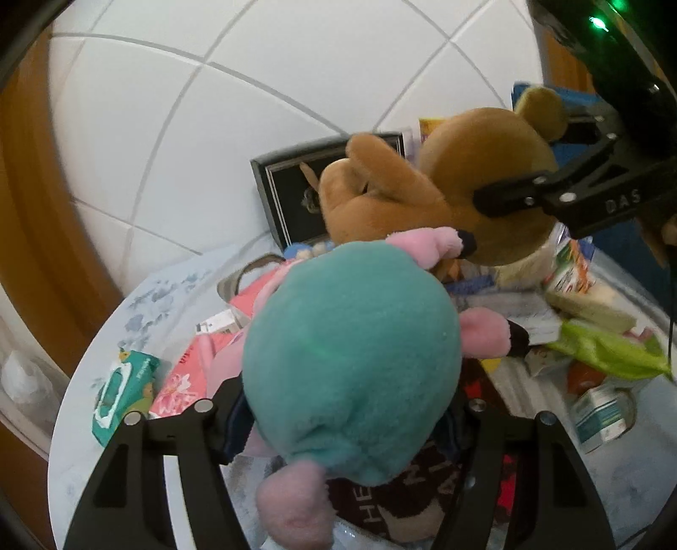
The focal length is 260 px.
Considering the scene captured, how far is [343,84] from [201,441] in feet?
2.063

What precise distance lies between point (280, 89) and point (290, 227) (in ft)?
1.042

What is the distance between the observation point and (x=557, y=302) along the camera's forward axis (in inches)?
7.85

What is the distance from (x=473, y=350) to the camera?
0.327ft

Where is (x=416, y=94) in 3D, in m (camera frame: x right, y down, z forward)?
(0.192, -0.468, 0.484)

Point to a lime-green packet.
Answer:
(605, 347)

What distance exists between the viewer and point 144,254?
542mm

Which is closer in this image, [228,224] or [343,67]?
[343,67]

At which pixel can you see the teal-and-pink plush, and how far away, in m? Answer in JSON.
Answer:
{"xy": [351, 360], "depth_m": 0.070}

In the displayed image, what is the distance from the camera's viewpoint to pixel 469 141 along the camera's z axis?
12.0 centimetres

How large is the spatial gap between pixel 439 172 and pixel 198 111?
21.24 inches

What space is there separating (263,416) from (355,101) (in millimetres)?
612

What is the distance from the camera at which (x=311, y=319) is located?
0.077m

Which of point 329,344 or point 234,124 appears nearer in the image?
point 329,344

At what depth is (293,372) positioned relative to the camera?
7.3 centimetres

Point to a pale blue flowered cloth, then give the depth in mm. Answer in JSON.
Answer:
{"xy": [140, 305], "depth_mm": 446}

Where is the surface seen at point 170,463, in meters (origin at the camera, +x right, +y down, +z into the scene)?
(-0.177, 0.187, 0.185)

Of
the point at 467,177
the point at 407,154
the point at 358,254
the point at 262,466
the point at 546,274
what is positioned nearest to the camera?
the point at 358,254

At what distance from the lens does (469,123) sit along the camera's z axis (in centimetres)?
11.8

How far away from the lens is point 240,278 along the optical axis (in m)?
0.327
